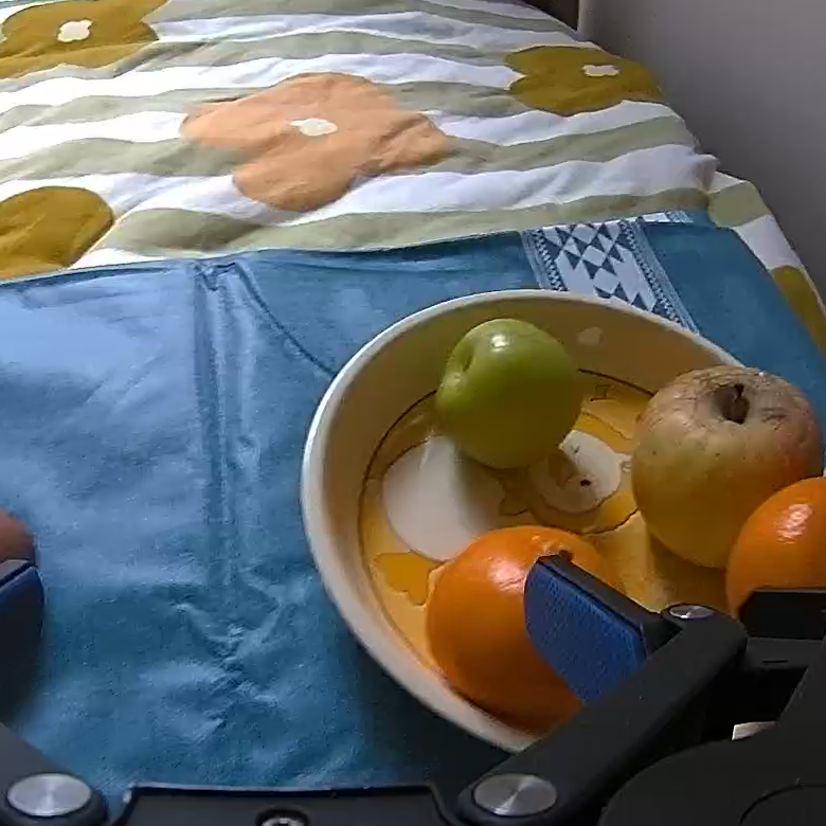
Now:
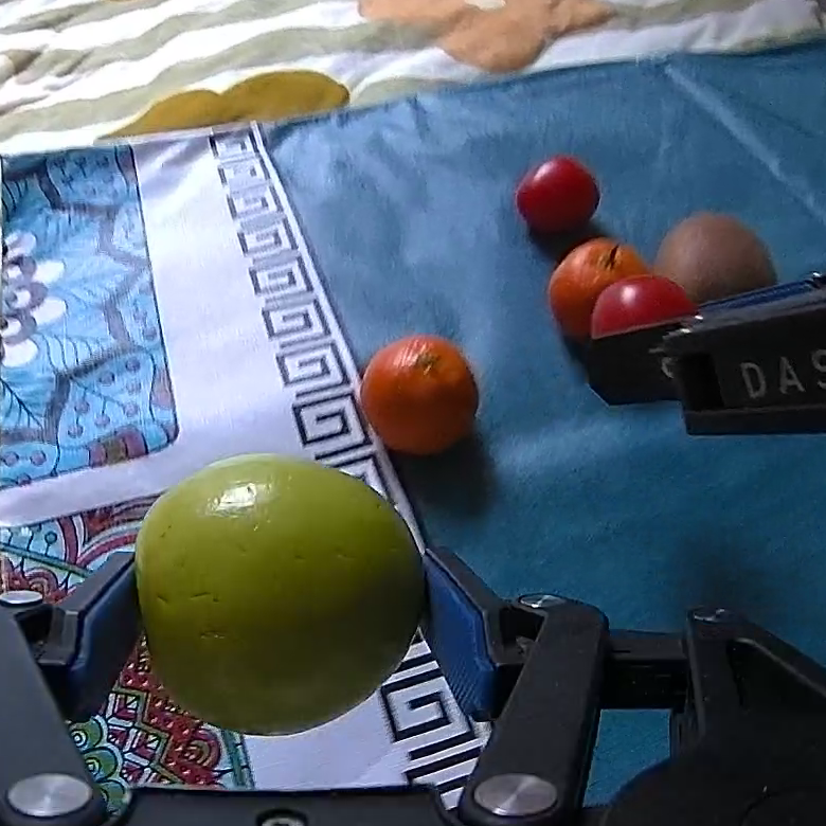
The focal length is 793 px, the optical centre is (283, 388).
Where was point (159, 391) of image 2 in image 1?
out of view
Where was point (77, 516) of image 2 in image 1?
out of view
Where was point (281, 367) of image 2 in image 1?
out of view
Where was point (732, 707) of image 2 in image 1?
on the gripper
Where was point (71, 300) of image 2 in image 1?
out of view
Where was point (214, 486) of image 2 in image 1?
out of view
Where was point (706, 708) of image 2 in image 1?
on the gripper
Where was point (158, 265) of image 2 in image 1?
out of view
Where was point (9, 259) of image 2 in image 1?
out of view
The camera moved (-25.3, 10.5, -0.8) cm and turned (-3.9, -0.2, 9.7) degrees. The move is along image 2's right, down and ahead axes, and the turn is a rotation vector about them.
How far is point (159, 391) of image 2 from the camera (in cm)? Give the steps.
Same point in image 1: out of view, so can't triangulate
Depth by eye ≈ 27.4 cm
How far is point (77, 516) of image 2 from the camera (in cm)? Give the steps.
Same point in image 1: out of view, so can't triangulate
Depth by eye ≈ 24.4 cm
